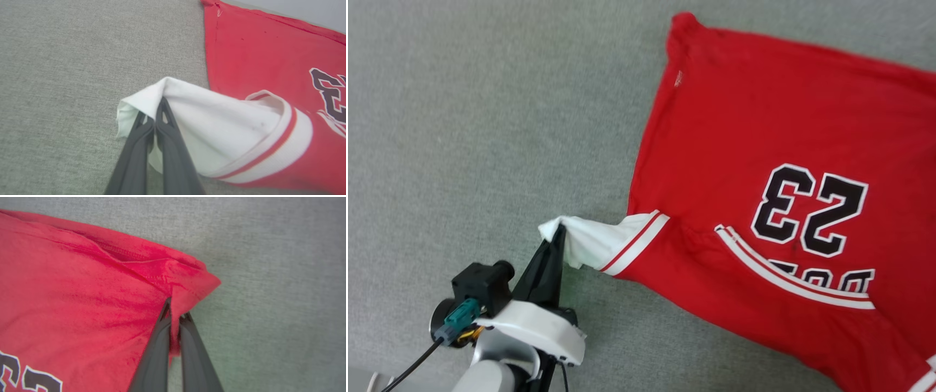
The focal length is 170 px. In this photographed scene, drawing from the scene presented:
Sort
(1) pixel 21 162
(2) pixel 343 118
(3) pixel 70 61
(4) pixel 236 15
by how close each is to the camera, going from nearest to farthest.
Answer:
(1) pixel 21 162 → (3) pixel 70 61 → (2) pixel 343 118 → (4) pixel 236 15

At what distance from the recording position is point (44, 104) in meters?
0.127

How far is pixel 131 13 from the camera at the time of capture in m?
0.219

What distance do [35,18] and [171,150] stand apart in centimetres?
22.7

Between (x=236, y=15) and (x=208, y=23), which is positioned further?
(x=236, y=15)

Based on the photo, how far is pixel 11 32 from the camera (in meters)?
0.159

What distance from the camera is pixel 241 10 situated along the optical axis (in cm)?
30.3

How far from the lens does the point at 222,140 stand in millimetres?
97

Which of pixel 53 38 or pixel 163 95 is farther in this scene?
pixel 53 38

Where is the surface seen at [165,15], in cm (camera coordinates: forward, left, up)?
(23.3, 1.1, 11.7)

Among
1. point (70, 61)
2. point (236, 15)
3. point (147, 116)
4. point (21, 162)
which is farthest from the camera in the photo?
point (236, 15)

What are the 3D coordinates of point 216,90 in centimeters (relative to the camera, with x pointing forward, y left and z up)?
(16.5, -4.2, 0.7)

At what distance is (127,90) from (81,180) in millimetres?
77

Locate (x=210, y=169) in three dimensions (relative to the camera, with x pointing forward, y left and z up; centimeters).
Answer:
(10.8, -2.4, -4.5)

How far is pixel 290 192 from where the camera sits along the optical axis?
13.7 cm

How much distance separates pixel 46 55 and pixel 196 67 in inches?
6.00

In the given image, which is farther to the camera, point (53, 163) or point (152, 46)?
point (152, 46)

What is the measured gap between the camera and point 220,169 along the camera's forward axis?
0.104 metres

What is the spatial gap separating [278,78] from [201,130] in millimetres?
155

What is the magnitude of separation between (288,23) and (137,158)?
1.226 feet

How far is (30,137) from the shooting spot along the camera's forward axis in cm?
11.3

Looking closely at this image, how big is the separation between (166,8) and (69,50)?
15.6 cm

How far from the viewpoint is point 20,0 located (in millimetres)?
193
